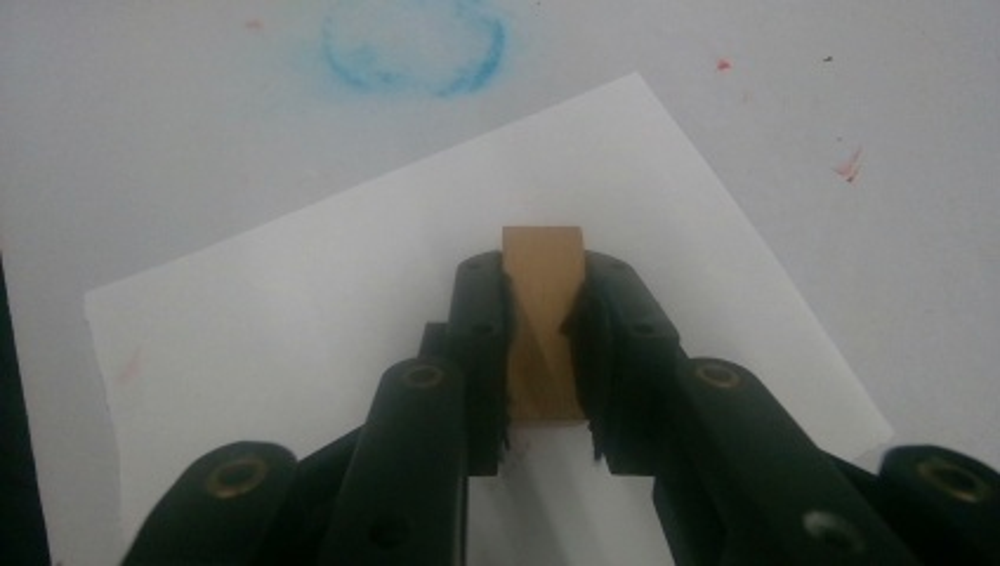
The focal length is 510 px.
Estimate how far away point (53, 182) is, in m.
0.12
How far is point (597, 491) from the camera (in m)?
0.10
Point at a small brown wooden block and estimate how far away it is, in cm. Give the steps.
Position in the image: (543, 251)
Endpoints: (543, 227), (543, 420)
Apparent span = 420 − 227 = 193 px
Actual span ≈ 3.5 cm
Distance from the camera = focal length × actual span ÷ apparent span = 510 × 3.5 ÷ 193 = 9.2 cm
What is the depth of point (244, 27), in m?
0.14
